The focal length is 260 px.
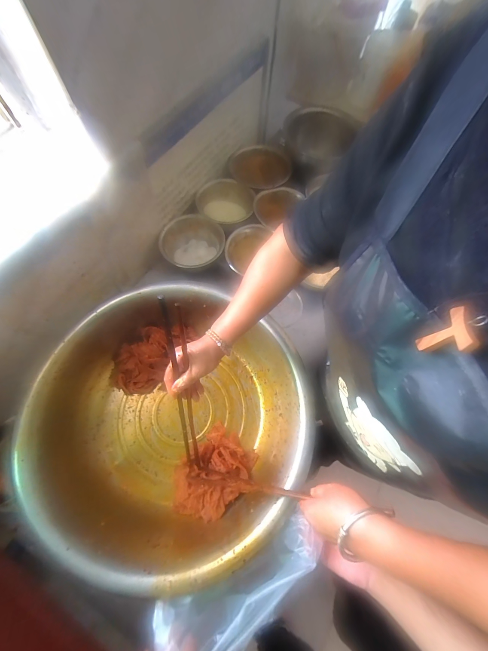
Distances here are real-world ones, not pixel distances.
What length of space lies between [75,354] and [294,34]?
106.7cm

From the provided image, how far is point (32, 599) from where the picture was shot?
0.482m

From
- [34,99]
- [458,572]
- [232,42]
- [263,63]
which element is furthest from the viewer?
[263,63]

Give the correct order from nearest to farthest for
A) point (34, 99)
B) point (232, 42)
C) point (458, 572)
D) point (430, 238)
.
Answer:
point (430, 238), point (458, 572), point (34, 99), point (232, 42)

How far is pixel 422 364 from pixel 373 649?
87.3 centimetres

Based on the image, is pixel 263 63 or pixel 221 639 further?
pixel 263 63

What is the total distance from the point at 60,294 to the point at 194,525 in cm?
56.2

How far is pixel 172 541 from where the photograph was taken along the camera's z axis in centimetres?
48.9

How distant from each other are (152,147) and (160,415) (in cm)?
62.5

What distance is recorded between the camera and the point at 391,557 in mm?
278

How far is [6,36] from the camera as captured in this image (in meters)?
0.380

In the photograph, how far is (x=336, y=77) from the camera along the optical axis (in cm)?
88.7

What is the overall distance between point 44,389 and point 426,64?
68.8 cm

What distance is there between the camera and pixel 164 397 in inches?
26.34

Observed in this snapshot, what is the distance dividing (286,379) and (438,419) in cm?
40.7

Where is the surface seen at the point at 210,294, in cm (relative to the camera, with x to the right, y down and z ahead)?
(-7.8, -7.2, 60.0)

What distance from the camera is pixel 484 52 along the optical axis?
6.12 inches

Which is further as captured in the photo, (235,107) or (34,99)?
(235,107)

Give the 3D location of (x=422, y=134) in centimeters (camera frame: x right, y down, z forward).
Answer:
(12.6, -13.4, 18.2)

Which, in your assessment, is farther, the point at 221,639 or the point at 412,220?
the point at 221,639

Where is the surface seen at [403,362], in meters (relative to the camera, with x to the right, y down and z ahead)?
(0.125, 0.029, 0.203)

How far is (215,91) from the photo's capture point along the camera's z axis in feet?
2.153

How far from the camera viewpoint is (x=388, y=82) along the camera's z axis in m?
0.766
